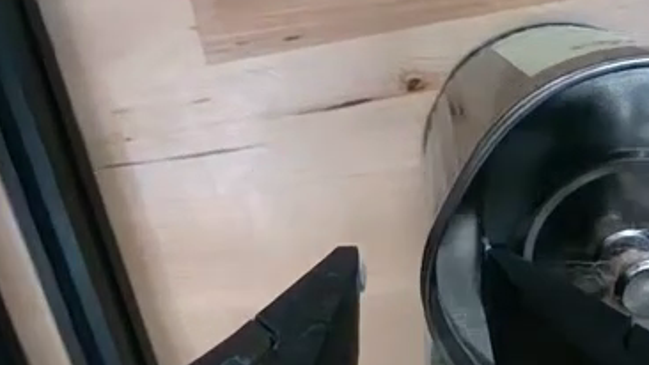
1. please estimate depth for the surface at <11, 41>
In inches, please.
7.2 in
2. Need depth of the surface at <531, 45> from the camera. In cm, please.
14.1 cm
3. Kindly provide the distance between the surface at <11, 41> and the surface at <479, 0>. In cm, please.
14.2 cm
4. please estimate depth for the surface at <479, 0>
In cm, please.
16.3 cm
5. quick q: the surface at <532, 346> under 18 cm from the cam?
Yes
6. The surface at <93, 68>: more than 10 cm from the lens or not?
Yes
